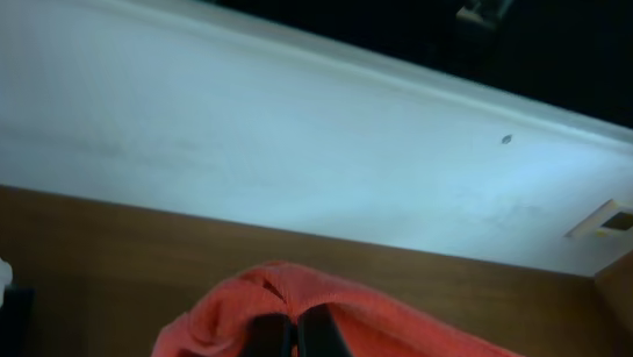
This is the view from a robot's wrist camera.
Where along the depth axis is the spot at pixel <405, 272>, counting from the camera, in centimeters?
Approximately 81.3 centimeters.
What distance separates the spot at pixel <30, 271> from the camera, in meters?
Approximately 0.544 meters.
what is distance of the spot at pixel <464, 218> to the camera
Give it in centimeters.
Approximately 81.3 centimeters.
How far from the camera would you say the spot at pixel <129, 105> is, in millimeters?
Approximately 548 millimeters.
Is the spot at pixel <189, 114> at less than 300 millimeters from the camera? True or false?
False.
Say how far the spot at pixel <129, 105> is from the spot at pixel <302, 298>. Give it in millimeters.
Approximately 559 millimeters.
